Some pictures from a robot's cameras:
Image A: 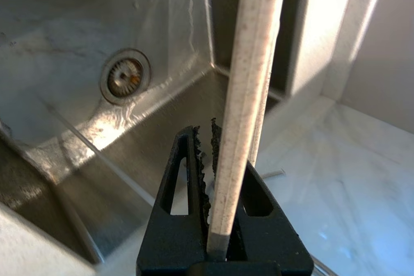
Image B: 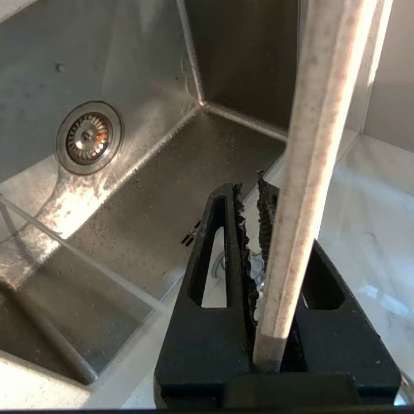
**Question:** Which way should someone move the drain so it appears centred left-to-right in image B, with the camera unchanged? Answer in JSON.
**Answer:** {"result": "right"}

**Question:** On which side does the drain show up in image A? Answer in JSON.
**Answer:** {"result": "left"}

